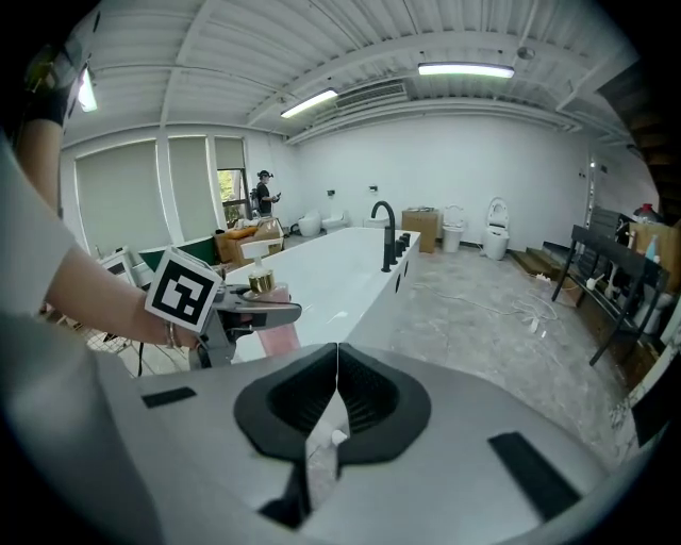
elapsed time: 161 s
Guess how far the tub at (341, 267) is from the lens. 149 centimetres.
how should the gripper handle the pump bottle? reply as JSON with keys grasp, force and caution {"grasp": "around the body, below the pump", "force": "gentle but firm", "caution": "keep it upright and don't press the pump head"}
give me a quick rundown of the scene It's a white-walled room with bathroom fixtures on a grey floor, including a large white tub and some toilets along the back. Another gripper with a black-and-white marker cube is on the left by a pump bottle, and a person in dark clothes stands near the window. There are also cardboard boxes, loose cables on the floor and a dark rack on the right.
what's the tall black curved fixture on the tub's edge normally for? Filling the tub with water
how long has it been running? 161 s
